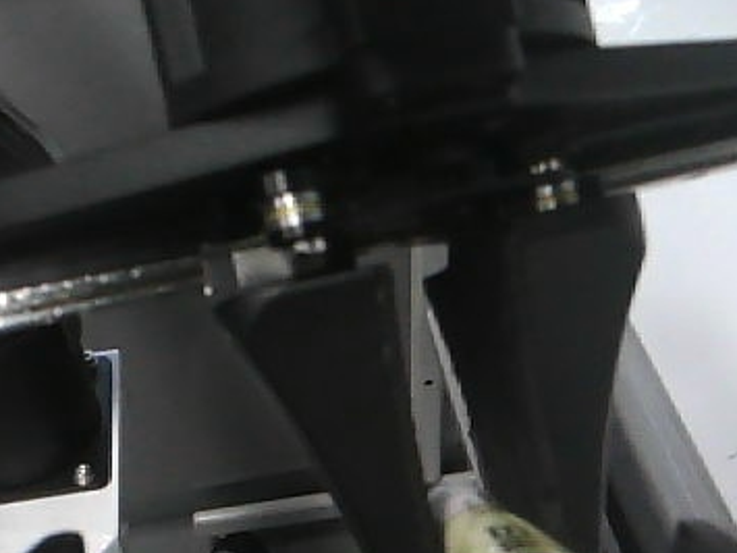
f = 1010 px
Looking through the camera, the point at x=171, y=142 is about 0.14 meters away.
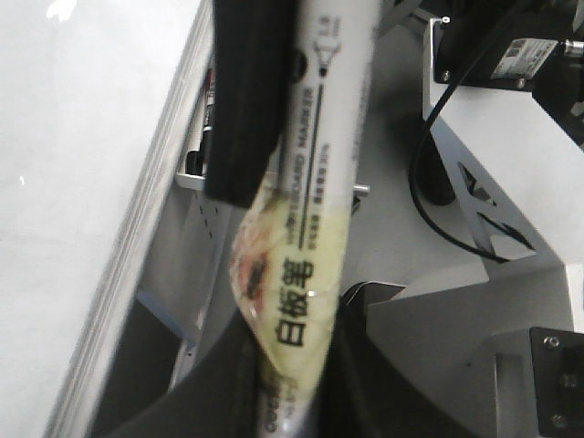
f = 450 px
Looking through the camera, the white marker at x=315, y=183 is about 0.08 meters away.
